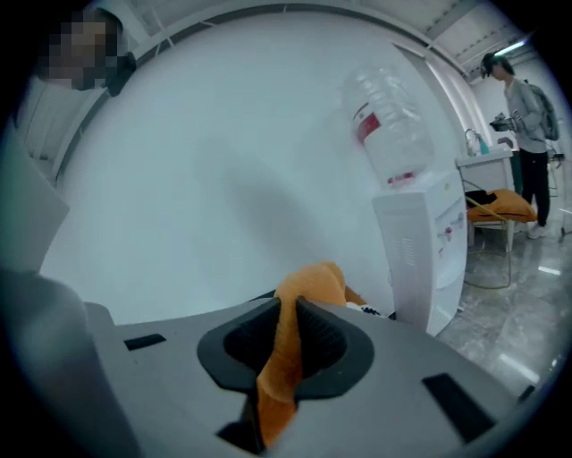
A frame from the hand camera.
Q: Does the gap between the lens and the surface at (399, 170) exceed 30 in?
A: No
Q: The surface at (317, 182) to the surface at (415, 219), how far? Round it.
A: 40 cm
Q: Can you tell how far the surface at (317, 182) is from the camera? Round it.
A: 55 cm
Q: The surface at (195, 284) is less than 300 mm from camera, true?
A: No
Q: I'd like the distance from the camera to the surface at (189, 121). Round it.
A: 45 cm
